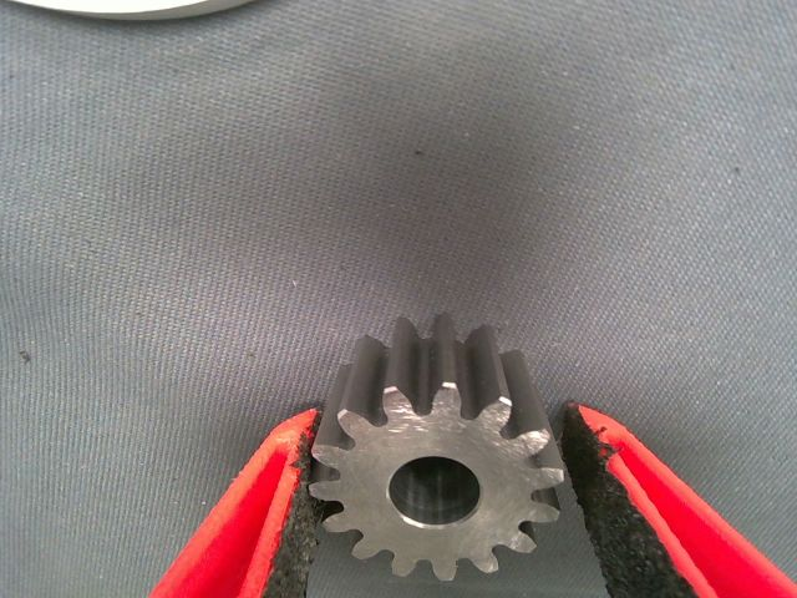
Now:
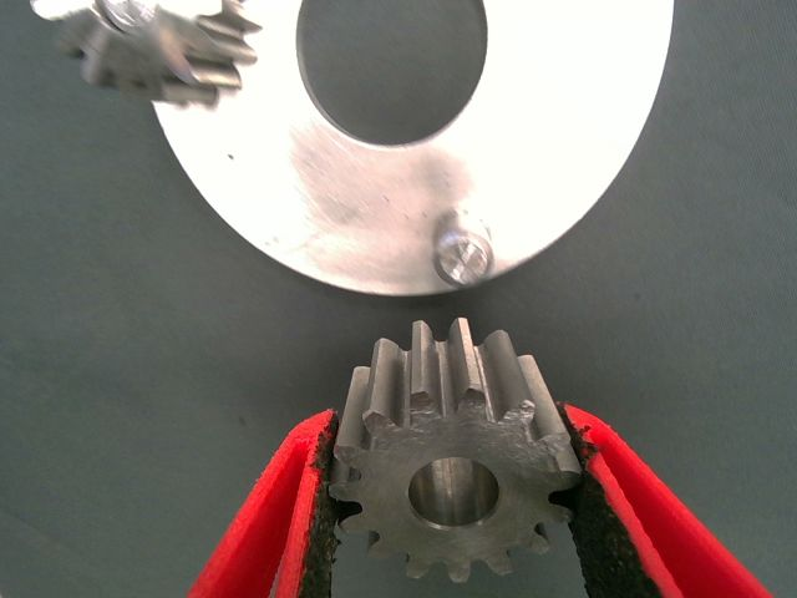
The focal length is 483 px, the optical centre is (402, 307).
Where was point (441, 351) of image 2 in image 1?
on the gripper
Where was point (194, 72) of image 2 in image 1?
out of view
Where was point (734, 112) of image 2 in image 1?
out of view
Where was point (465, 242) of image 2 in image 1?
moved
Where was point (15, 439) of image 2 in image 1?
out of view
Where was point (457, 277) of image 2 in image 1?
moved
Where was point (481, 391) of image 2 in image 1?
on the gripper
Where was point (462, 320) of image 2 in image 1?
on the gripper
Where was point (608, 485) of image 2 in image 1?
on the gripper
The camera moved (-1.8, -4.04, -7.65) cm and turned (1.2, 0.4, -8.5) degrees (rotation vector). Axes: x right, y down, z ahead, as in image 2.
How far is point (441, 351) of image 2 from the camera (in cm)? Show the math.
Same point in image 1: it moves with the camera, so can't triangulate
Depth ≈ 9.0 cm
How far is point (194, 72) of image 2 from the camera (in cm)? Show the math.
Same point in image 1: out of view, so can't triangulate
Depth ≈ 10.5 cm
